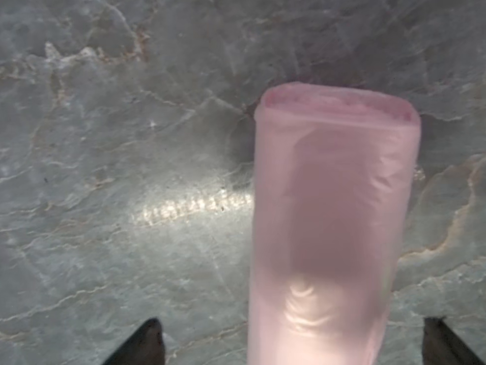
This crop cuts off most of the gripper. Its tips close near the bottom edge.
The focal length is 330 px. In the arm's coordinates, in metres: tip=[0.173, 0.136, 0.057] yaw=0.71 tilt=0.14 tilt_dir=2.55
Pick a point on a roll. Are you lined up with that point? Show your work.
Roll: at (330, 248)
Where the gripper would land: (291, 327)
Gap right in the picture ≈ 0.011 m
Gap up in the picture ≈ 0.026 m
Picture right, in the arm's axes = (cos(yaw), sin(yaw)) = (cos(0.71), sin(0.71)) = (0.758, 0.652)
Picture up, in the arm's axes = (-sin(yaw), cos(yaw)) = (-0.652, 0.758)
Move = gap right × picture right + gap up × picture up = 0.011 × (0.758, 0.652) + 0.026 × (-0.652, 0.758) = (-0.009, 0.027) m
Target = tip + move = (0.173, 0.136) + (-0.009, 0.027) = (0.164, 0.163) m
Distance to move = √((-0.009)² + 0.027²) = 0.028 m
Lined up (within 0.02 m)? 0.028 ≥ 0.02, so no
